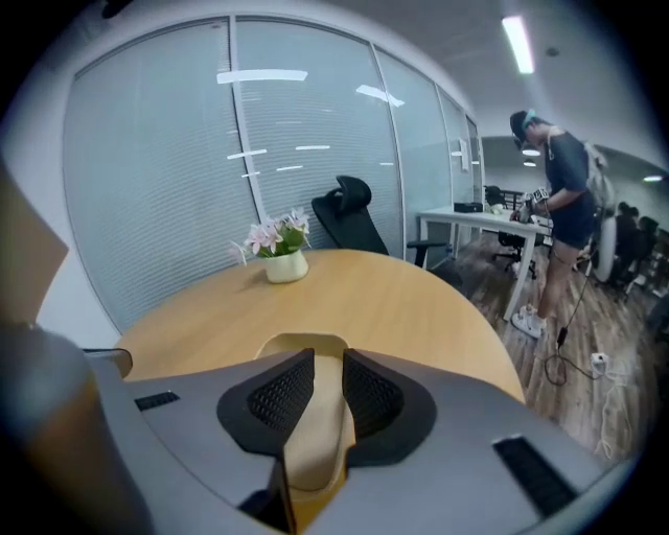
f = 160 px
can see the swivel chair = yep
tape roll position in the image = not in the image
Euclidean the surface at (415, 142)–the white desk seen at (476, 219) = 83.6 centimetres
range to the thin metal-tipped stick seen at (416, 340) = not in this picture
